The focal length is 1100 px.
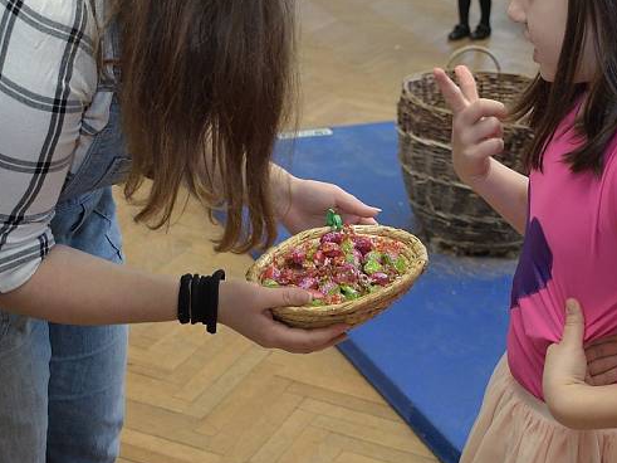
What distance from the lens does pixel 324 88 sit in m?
4.71

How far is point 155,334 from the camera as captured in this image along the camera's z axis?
9.85 ft

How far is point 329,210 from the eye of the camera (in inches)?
71.1

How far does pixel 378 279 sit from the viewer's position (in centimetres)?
179

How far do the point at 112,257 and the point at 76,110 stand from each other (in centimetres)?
54

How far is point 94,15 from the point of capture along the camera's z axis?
1196 millimetres

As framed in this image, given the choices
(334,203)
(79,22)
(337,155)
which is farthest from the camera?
(337,155)

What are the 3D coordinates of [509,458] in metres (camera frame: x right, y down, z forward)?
(0.28, 0.31, 1.53)

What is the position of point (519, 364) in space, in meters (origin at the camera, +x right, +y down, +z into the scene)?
(0.30, 0.19, 1.56)

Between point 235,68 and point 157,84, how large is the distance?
9 cm

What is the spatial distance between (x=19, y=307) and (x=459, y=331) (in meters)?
1.75

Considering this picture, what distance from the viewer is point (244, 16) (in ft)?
3.91

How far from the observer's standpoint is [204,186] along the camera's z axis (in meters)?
1.39

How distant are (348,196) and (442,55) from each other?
367 centimetres

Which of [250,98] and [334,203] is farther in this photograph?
[334,203]

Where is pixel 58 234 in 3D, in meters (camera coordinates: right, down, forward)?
(-0.36, 0.00, 1.56)

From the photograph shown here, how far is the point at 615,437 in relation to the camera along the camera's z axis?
1448mm

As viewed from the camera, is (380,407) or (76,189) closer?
(76,189)

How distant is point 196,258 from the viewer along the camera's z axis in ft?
10.9

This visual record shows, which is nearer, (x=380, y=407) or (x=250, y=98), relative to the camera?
(x=250, y=98)

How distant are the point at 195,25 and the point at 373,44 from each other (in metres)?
4.29

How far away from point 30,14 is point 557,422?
0.85 metres

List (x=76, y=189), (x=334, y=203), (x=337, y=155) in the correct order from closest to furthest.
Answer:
(x=76, y=189), (x=334, y=203), (x=337, y=155)
